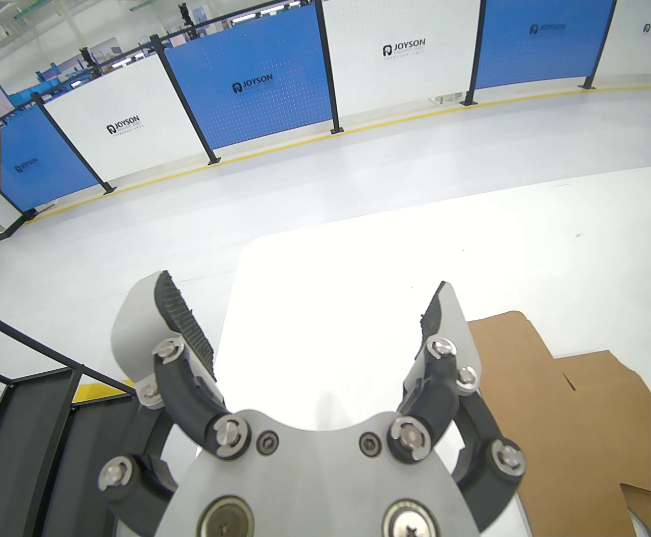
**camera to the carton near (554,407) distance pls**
approx. 0.22 metres

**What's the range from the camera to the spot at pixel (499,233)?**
approx. 0.38 metres

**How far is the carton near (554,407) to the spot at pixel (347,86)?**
approx. 2.61 metres

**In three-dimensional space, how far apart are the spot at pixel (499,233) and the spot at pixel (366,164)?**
approx. 1.80 metres

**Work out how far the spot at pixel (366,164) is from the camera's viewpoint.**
approx. 1.98 metres

